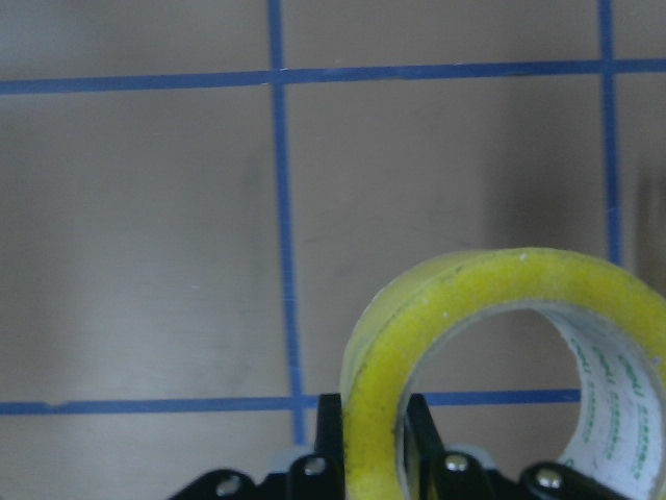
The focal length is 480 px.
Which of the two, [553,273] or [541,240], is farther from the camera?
[541,240]

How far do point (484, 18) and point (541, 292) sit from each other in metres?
0.274

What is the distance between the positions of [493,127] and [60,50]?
1.046ft

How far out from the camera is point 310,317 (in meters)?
0.356

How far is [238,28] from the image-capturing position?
34.5 cm

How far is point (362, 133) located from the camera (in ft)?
1.143

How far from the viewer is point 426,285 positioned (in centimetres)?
13.8

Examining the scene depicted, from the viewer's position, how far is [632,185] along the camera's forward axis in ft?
1.141

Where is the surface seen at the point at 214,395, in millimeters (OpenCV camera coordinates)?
(-93, 111, 360)

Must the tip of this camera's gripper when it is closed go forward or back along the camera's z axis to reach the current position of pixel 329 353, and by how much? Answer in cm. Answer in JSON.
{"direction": "forward", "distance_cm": 19.8}

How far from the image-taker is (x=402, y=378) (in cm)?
13.8

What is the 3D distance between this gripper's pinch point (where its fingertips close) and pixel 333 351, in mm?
199

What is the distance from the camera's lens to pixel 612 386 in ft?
0.544

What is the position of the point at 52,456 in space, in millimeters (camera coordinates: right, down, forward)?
(-218, 160, 364)

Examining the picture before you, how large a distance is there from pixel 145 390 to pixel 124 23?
0.269m

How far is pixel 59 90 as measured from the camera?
349mm

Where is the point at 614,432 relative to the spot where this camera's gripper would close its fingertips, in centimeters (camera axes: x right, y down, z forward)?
(8.4, 0.4, 0.6)

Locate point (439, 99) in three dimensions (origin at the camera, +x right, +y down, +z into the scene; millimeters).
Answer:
(72, -106, 346)

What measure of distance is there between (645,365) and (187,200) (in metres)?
0.299

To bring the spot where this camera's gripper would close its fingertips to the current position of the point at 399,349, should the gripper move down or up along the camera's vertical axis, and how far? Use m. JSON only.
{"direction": "up", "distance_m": 0.031}

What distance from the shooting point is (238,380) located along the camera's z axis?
1.179 feet

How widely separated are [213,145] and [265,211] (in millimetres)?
61

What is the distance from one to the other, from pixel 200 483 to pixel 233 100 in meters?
0.293

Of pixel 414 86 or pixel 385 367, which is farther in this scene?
pixel 414 86

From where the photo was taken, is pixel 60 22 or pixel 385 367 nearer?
pixel 385 367
